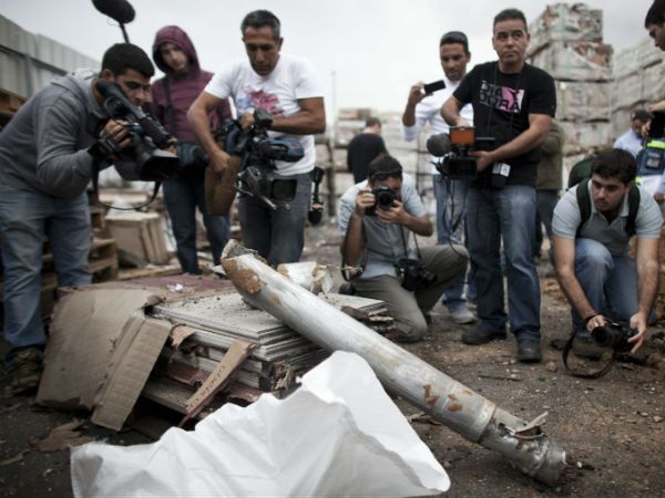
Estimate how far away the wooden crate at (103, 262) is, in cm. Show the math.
Edges: (100, 237), (104, 281)
True size ≈ 34.6 cm
Size in pixels = √((104 − 100)² + (281 − 237)²) = 44 px
Focal length ≈ 520 px
Distance from the camera = focal length × true size ÷ size in pixels = 520 × 34.6 ÷ 44 = 408.9 cm
